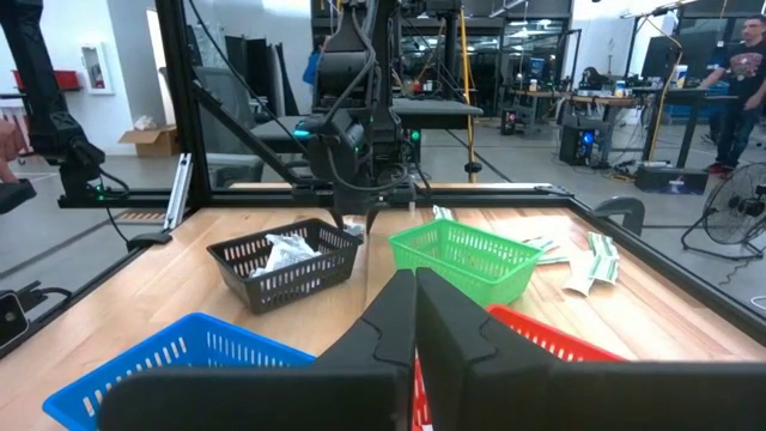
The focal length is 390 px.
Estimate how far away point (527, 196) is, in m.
0.80
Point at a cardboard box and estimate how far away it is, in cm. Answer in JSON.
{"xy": [156, 141], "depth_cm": 399.3}
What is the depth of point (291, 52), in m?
3.53
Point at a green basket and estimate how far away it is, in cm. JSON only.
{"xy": [482, 261], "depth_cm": 50.8}
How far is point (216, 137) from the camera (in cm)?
145.6
